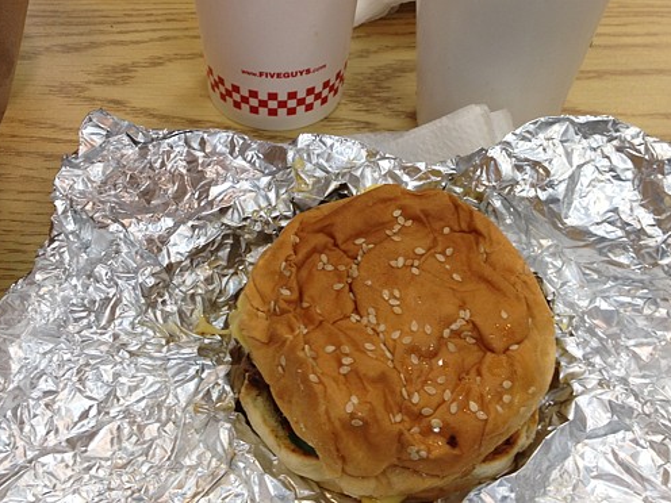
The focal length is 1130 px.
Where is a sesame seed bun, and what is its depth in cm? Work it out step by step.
Pixel: (395, 345)
Opposite edges: (252, 277), (536, 413)
Size in the image = √((536 - 252)² + (413 - 277)²) = 315 px
Actual size ≈ 10.8 cm
Distance from the camera = focal length × actual size / size in the image = 1130 × 10.8 / 315 = 38.7 cm
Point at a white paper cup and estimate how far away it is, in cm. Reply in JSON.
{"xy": [505, 18], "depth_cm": 44.1}
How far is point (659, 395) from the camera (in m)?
0.399
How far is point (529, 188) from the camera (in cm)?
44.6
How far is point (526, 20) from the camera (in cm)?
44.0
